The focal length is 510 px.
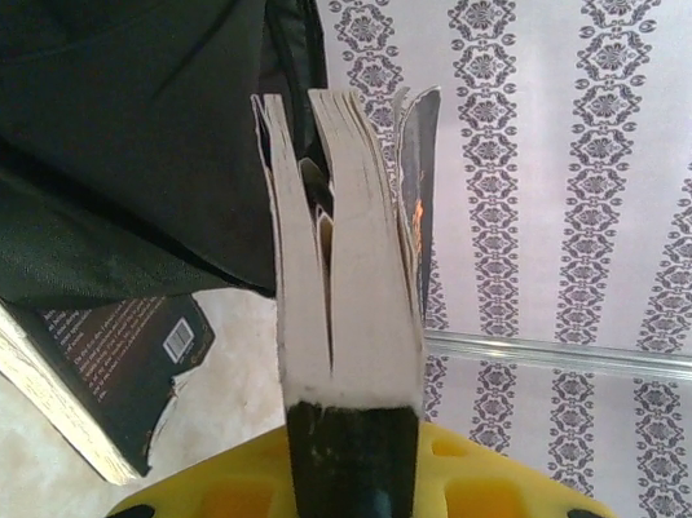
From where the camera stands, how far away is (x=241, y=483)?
0.071 meters

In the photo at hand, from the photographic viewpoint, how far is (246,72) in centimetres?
31.3

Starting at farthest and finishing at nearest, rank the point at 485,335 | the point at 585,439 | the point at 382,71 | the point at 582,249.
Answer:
the point at 485,335 → the point at 585,439 → the point at 582,249 → the point at 382,71

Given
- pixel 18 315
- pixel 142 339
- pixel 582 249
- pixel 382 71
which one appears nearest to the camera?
pixel 18 315

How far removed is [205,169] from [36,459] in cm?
21.0

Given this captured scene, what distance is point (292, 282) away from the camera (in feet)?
0.215

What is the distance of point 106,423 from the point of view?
0.333 meters

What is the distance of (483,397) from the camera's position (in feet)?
3.094

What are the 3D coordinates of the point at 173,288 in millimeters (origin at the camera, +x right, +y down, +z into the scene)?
(-84, 15, 250)

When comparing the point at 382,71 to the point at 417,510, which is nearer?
the point at 417,510

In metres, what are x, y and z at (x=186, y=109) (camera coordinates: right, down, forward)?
(-0.081, -0.076, 0.260)

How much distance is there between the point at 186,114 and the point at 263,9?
0.125m

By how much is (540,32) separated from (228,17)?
1.241ft

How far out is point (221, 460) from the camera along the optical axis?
0.076 m

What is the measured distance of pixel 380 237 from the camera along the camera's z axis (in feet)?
0.228

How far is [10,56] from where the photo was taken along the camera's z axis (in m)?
0.171

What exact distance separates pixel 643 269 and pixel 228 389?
0.626m

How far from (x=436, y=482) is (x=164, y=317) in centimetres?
36.0

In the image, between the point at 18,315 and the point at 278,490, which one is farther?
the point at 18,315

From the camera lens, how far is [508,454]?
2.835 feet

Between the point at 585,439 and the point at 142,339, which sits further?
the point at 585,439

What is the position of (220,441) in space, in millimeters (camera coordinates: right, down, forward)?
(-121, 176, 488)

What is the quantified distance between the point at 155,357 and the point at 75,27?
9.98 inches
